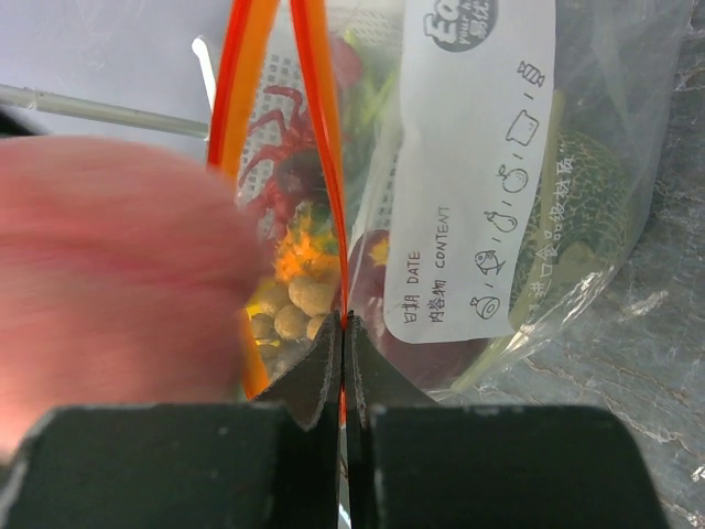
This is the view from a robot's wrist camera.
1. Range to the spot at pixel (144, 77)?
(A) 71.8 cm (B) 103.5 cm (C) 149.4 cm
(A) 71.8 cm
2. which is nearer, the spot at pixel (701, 325) or the spot at pixel (71, 88)
(A) the spot at pixel (701, 325) (B) the spot at pixel (71, 88)
(A) the spot at pixel (701, 325)
3. Estimate the distance from the camera to the spot at pixel (422, 194).
(A) 29.5 cm (B) 15.7 cm
(B) 15.7 cm
